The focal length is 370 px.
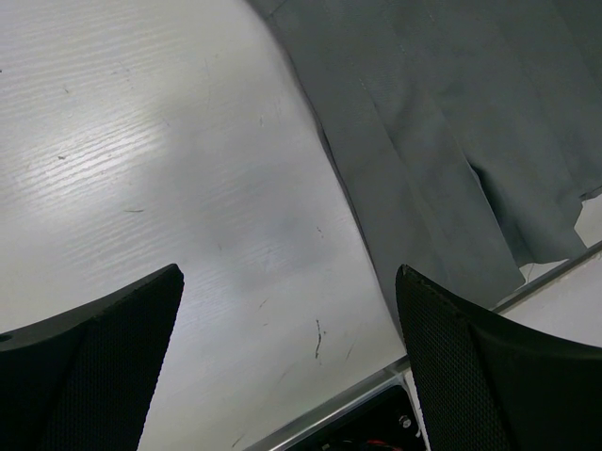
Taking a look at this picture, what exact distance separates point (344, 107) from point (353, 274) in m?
0.146

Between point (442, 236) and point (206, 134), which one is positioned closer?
point (206, 134)

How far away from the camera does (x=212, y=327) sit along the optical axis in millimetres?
308

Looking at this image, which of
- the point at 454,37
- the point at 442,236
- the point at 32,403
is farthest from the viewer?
the point at 442,236

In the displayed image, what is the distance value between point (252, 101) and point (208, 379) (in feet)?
0.771

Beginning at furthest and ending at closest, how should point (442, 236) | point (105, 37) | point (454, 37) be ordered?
point (442, 236), point (454, 37), point (105, 37)

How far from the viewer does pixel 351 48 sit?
0.284 m

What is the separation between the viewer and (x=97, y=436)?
87 mm

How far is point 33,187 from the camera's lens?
24.6 centimetres

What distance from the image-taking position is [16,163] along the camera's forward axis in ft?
0.786

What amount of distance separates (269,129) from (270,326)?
16.7cm

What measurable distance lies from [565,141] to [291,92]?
27.2 cm

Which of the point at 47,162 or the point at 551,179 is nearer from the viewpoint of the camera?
the point at 47,162

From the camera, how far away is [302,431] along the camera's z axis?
14.15 inches

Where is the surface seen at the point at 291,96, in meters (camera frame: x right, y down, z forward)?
(-0.007, -0.099, 0.285)

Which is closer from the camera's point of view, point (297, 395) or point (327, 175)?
point (327, 175)

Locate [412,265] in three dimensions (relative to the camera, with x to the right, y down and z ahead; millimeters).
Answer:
(103, 38, 344)

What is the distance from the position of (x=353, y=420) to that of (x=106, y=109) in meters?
0.357

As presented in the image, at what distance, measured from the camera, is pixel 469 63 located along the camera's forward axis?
0.316 metres

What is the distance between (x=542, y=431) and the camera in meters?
0.060

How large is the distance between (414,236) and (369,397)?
0.177m

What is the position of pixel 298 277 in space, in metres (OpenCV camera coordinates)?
(-0.002, 0.045, 0.322)

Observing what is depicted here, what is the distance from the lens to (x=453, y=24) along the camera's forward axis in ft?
0.999
